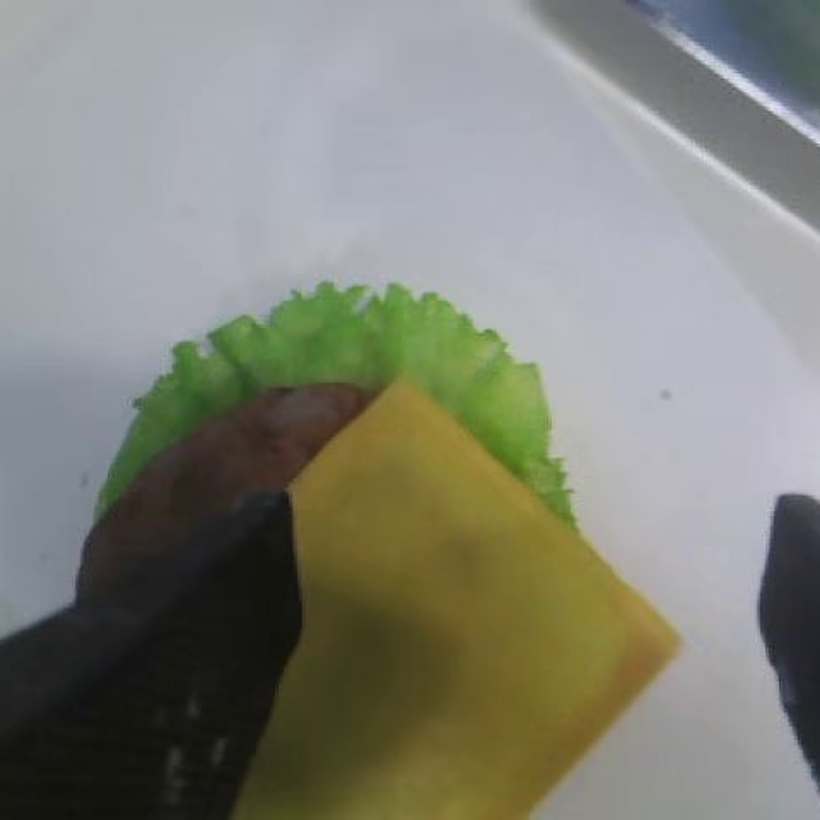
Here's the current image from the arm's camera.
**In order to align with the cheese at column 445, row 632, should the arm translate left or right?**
It's left for the cheese at column 445, row 632.

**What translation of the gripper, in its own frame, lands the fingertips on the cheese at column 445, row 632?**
Move the gripper 0.017 meters left, 0.039 meters down and 0.033 meters forward.

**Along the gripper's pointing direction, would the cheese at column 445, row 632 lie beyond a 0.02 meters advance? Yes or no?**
Yes

